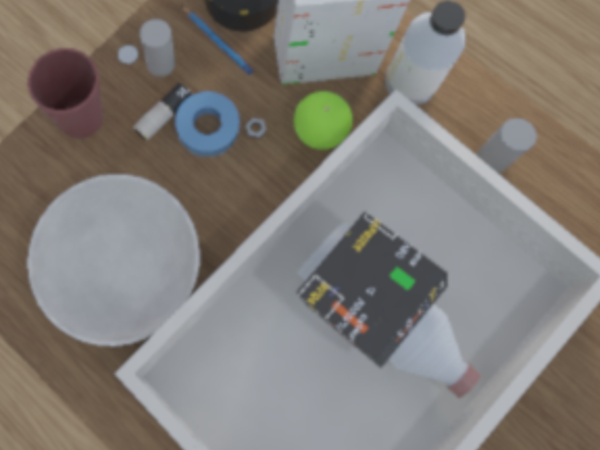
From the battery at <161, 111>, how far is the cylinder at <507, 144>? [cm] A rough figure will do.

35

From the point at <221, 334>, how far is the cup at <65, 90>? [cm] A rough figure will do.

30

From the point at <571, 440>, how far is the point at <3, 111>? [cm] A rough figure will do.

137

